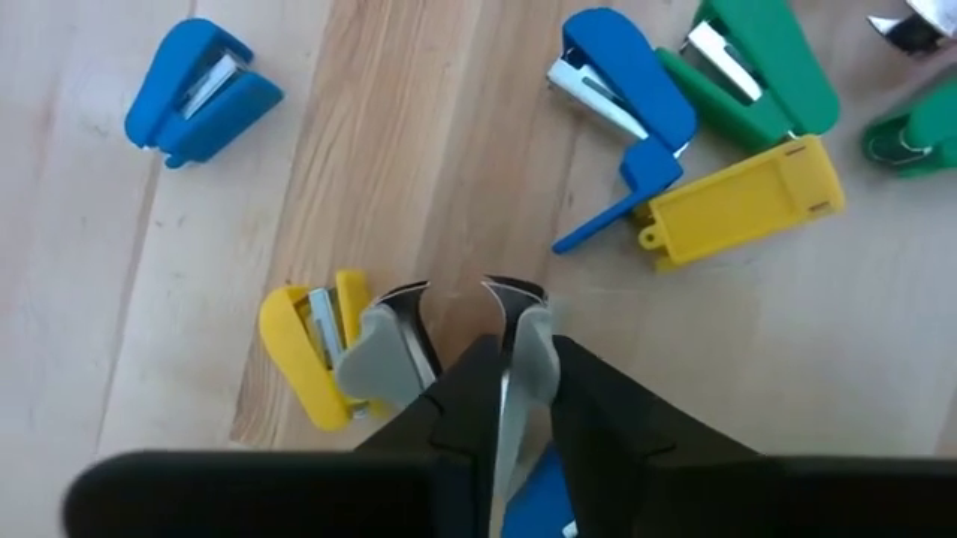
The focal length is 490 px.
Give the true size of the blue stapler at <204, 97> along its longest axis. Measure in inches.
1.6 in
Let's figure out how wide the yellow stapler at <775, 192> is. Measure in inches.
0.6 in
How distant is the green stapler at <766, 99> from the blue stapler at <204, 97>? Measure in inches.
5.5 in
I'd like the distance from the camera to the blue stapler at <204, 97>. Measure in inches.
5.2 in
